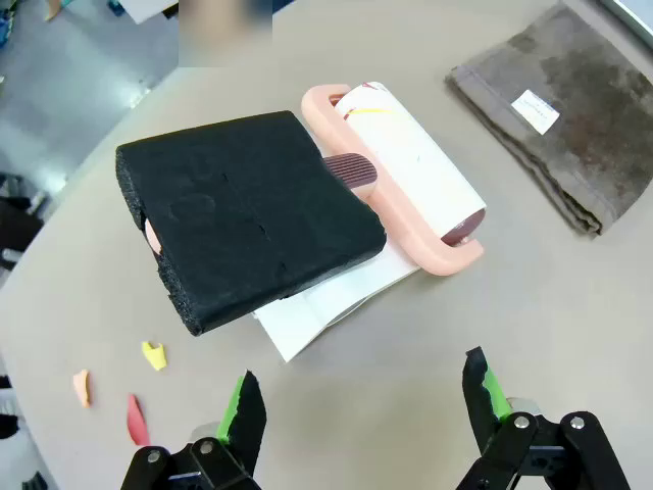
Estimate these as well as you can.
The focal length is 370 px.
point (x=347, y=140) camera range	19.4 cm
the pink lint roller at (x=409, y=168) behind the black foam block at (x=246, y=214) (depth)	5.9 cm
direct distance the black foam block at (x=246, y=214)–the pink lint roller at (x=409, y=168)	9.8 cm
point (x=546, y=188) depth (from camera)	22.5 cm
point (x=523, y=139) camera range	22.4 cm
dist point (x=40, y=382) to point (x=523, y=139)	48.4 cm
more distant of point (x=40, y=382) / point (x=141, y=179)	Point (x=40, y=382)
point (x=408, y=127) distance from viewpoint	19.7 cm
